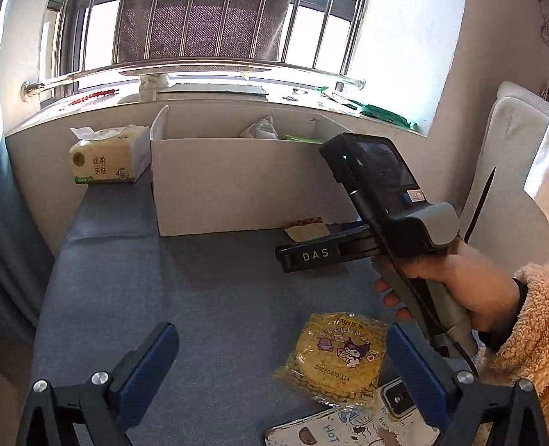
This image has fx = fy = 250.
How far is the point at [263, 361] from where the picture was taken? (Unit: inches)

7.2

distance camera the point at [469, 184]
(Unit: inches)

35.3

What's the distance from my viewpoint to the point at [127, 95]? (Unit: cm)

50.2

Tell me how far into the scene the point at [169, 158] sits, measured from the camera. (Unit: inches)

9.0

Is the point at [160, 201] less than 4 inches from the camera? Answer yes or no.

No

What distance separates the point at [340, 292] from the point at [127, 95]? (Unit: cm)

64.9

